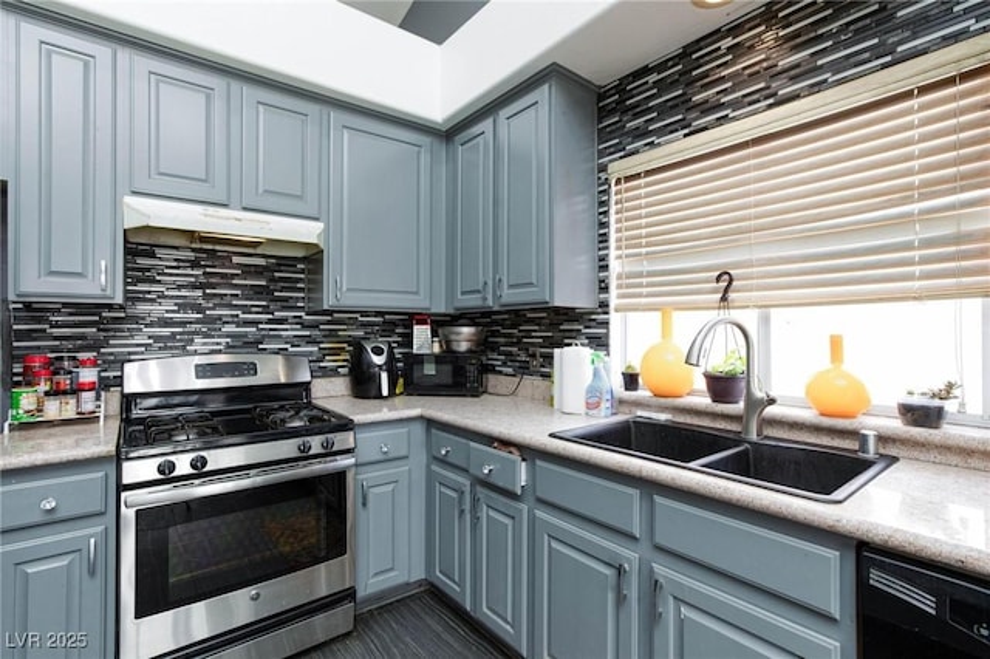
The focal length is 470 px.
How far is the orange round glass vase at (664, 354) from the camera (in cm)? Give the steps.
Edges: (660, 310), (690, 393)
True span ≈ 34.4 cm
Apparent span = √((690 − 660)² + (393 − 310)²) = 88 px
Depth = focal length × true span / apparent span = 470 × 34.4 / 88 = 183.7 cm
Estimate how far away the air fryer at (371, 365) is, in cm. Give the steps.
Edges: (374, 339), (374, 398)
True span ≈ 30.2 cm
Apparent span = 398 − 339 = 59 px
Depth = focal length × true span / apparent span = 470 × 30.2 / 59 = 240.6 cm
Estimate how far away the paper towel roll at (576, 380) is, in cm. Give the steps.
Edges: (577, 346), (575, 414)
True span ≈ 28.0 cm
Apparent span = √((577 − 575)² + (414 − 346)²) = 68 px
Depth = focal length × true span / apparent span = 470 × 28.0 / 68 = 193.5 cm
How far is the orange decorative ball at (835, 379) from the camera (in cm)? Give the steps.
Edges: (838, 333), (838, 418)
True span ≈ 25.6 cm
Apparent span = 418 − 333 = 85 px
Depth = focal length × true span / apparent span = 470 × 25.6 / 85 = 141.6 cm
